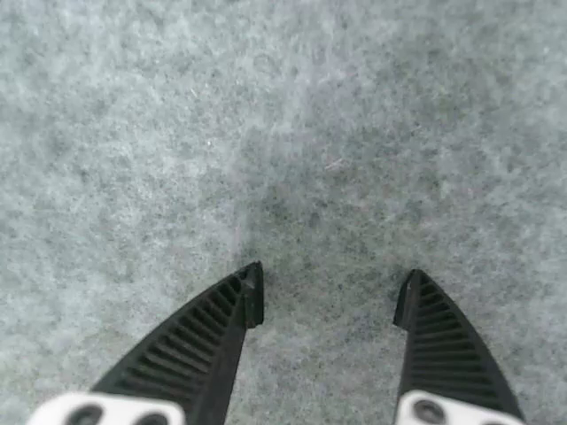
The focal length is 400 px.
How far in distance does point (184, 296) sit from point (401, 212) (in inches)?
2.81

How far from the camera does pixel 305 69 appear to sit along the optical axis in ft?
0.380

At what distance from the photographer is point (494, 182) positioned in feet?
0.385

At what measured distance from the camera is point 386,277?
12.2 centimetres

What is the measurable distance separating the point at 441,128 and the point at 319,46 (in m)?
0.043

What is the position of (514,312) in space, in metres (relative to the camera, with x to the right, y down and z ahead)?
(0.067, 0.030, 0.122)

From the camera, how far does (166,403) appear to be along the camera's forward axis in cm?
7.4

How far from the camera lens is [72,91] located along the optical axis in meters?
0.120

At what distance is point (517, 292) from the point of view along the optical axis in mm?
121

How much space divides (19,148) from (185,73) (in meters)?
0.056

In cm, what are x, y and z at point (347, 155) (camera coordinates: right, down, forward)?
(1.6, -1.7, 11.8)

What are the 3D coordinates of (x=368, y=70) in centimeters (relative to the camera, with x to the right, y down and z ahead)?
(2.1, -4.1, 11.5)

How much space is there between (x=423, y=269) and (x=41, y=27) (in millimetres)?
135

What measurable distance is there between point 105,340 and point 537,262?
0.444 ft

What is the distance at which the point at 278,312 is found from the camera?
0.409 feet

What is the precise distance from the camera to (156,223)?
0.404ft

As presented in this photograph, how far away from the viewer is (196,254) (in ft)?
0.405

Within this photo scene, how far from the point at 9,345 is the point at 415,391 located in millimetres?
127
